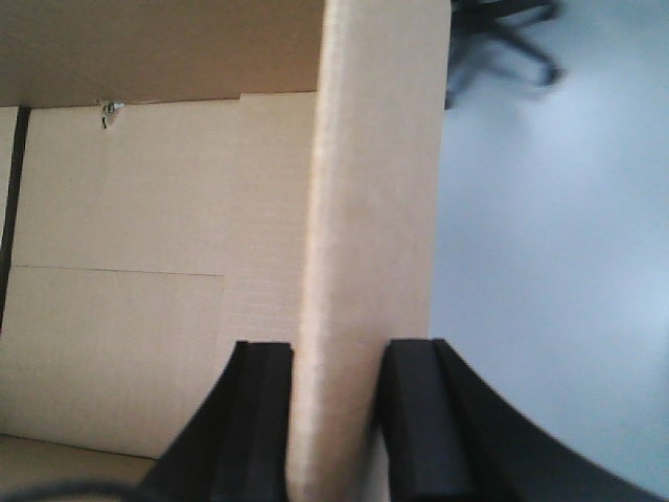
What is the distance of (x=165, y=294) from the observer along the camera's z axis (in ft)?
1.174

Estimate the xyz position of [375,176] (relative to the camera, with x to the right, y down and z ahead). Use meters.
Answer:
(0.010, -0.013, 0.121)

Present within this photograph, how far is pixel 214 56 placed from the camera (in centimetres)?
30.2

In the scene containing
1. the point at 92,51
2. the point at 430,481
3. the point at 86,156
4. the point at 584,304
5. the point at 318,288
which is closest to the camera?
the point at 430,481

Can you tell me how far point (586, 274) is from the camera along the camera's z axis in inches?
44.61

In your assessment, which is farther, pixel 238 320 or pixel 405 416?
pixel 238 320

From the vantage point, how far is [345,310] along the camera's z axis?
10.2 centimetres

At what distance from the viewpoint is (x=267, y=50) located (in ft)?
0.952

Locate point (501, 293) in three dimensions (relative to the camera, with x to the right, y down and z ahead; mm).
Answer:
(368, 132, 1151)

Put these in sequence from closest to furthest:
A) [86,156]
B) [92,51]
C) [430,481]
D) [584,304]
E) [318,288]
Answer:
[430,481]
[318,288]
[92,51]
[86,156]
[584,304]

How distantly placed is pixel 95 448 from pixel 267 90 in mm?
267

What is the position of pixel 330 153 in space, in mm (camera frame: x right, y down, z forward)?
(-1, -17, 107)

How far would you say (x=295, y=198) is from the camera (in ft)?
1.091

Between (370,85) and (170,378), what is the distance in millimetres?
286

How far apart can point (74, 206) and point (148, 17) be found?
0.175 m

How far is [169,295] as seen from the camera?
35.7cm

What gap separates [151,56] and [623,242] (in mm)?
1192

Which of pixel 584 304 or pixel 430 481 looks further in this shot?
pixel 584 304

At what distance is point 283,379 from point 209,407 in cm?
1.5

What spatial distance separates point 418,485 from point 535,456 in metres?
0.017

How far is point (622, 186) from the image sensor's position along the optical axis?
1204 mm

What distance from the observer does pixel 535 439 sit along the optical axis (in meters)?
0.077

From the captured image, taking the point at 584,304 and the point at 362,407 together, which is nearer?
the point at 362,407
